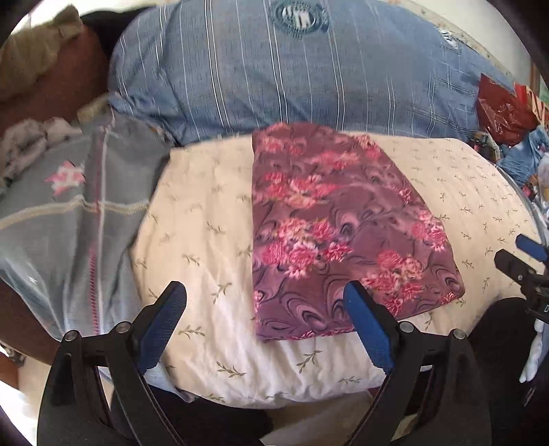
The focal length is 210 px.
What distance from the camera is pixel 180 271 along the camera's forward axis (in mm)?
211

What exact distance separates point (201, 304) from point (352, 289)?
0.477ft

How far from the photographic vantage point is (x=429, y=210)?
0.204 meters

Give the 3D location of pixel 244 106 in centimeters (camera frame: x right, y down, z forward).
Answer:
(-5.9, -30.0, 46.1)

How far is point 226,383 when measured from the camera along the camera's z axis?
147 mm

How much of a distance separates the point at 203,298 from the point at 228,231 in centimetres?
8.2

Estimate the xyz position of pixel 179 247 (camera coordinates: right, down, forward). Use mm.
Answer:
(-103, 23, 230)

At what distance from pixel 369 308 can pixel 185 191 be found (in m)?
0.283

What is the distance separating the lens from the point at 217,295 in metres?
0.192

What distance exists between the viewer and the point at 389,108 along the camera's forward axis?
46.1 cm

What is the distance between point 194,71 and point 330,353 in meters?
0.614

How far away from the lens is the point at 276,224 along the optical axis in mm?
196

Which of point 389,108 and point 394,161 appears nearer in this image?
point 394,161

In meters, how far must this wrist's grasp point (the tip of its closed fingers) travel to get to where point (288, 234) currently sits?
0.068

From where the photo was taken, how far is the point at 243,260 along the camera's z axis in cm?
21.2

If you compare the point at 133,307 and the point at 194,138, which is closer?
the point at 133,307

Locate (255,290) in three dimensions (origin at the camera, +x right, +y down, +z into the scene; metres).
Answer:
(-0.010, 0.052, 0.167)

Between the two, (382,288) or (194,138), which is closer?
(382,288)

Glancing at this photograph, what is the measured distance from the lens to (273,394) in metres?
0.146

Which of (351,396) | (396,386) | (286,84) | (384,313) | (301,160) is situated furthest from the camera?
(286,84)

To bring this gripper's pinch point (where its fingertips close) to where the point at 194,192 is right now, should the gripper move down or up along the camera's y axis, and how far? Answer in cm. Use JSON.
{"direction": "up", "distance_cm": 8.4}

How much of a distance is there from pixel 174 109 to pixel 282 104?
0.887 ft

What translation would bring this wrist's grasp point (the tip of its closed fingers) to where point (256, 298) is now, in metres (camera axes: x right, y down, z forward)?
(-0.009, 0.022, 0.032)

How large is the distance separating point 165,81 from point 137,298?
498 millimetres

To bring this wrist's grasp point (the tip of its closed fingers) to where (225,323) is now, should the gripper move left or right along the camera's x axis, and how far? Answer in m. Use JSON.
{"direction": "left", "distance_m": 0.039}

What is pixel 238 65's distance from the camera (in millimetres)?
409

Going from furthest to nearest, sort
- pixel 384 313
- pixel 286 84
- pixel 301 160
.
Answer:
pixel 286 84
pixel 301 160
pixel 384 313
